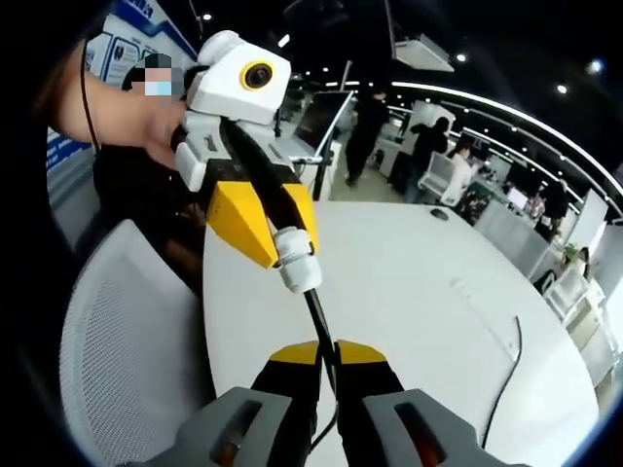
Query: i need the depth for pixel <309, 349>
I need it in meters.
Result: 0.09 meters, roughly.
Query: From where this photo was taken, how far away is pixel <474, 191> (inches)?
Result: Approximately 82 inches.
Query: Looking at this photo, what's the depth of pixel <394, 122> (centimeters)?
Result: Looks like 470 centimeters.
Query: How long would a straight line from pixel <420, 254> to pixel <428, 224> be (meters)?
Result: Straight line: 0.27 meters.
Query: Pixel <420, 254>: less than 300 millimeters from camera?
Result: no
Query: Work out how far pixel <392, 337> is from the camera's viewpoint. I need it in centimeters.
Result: The camera is 32 centimeters from pixel <392, 337>.
